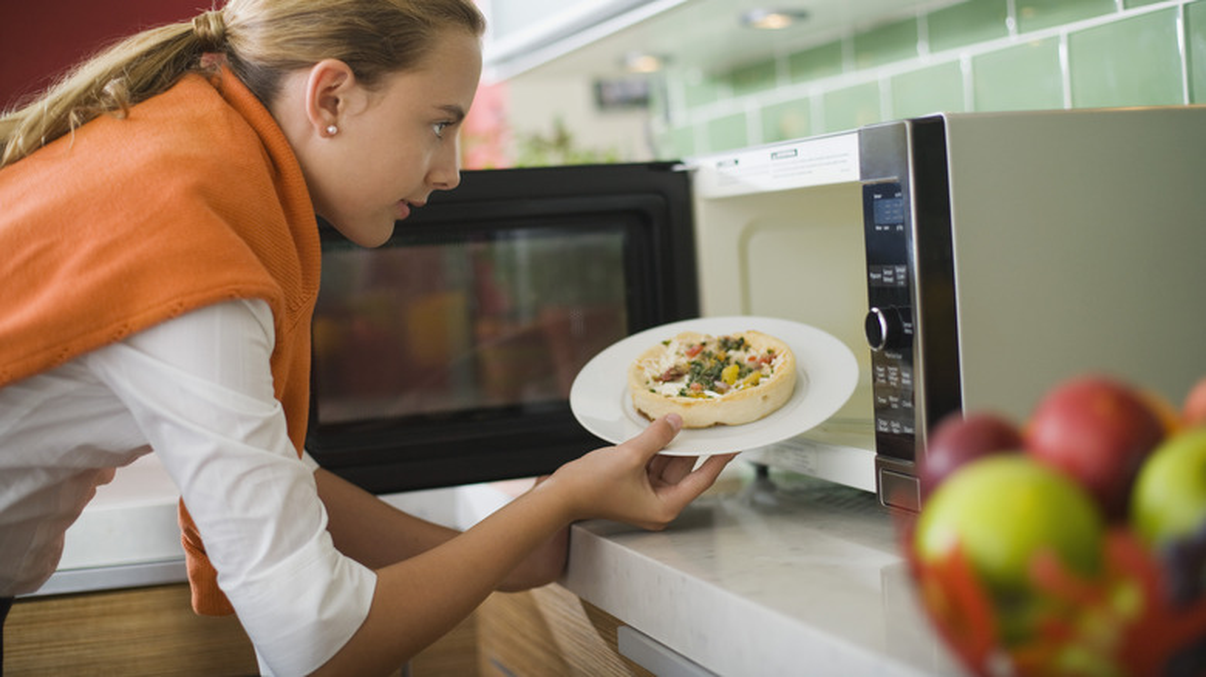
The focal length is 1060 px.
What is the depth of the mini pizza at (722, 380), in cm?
92.4
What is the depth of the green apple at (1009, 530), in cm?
36.4
